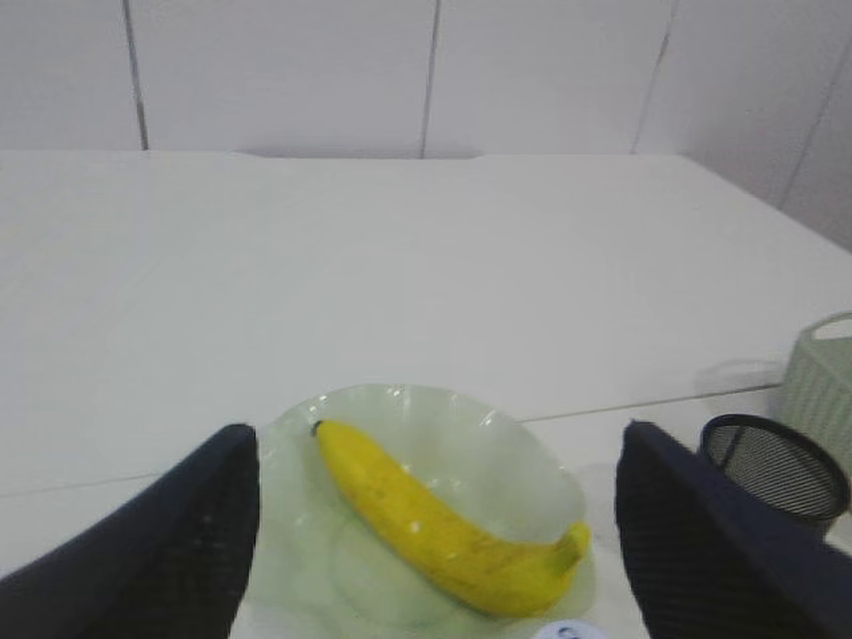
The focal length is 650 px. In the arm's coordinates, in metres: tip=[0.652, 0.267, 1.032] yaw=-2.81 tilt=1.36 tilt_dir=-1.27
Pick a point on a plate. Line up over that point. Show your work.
Plate: pixel (326, 579)
Spot straight below the gripper: below the picture
Error right in the picture ≈ -0.019 m
Error up in the picture ≈ 0.156 m
Picture right, in the arm's axes = (cos(yaw), sin(yaw)) = (cos(-2.81), sin(-2.81)) = (-0.946, -0.326)
Picture up, in the arm's axes = (-sin(yaw), cos(yaw)) = (0.326, -0.946)
Move = error right × picture right + error up × picture up = -0.019 × (-0.946, -0.326) + 0.156 × (0.326, -0.946) = (0.069, -0.141) m
Target = tip + move = (0.652, 0.267) + (0.069, -0.141) = (0.721, 0.126) m
Length of the move = √(0.069² + (-0.141)²) = 0.157 m
Lined up to begin with (within 0.02 m)? 0.157 ≥ 0.02, so no
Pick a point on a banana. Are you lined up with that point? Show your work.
Banana: pixel (501, 578)
Spot straight below the gripper: below the picture
Error right in the picture ≈ 0.077 m
Error up in the picture ≈ 0.141 m
Picture right, in the arm's axes = (cos(yaw), sin(yaw)) = (cos(-2.81), sin(-2.81)) = (-0.946, -0.326)
Picture up, in the arm's axes = (-sin(yaw), cos(yaw)) = (0.326, -0.946)
Move = error right × picture right + error up × picture up = 0.077 × (-0.946, -0.326) + 0.141 × (0.326, -0.946) = (-0.027, -0.158) m
Target = tip + move = (0.652, 0.267) + (-0.027, -0.158) = (0.625, 0.109) m
Length of the move = √((-0.027)² + (-0.158)²) = 0.160 m
Lined up (within 0.02 m)? 0.160 ≥ 0.02, so no
